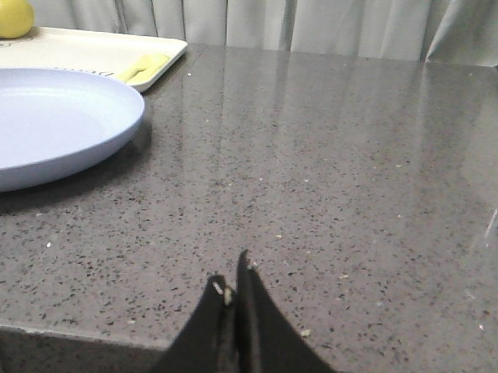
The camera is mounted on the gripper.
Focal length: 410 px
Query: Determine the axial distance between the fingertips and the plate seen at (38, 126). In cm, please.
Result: 26.4 centimeters
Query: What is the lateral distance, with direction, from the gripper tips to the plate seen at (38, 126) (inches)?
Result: Left by 6.7 inches
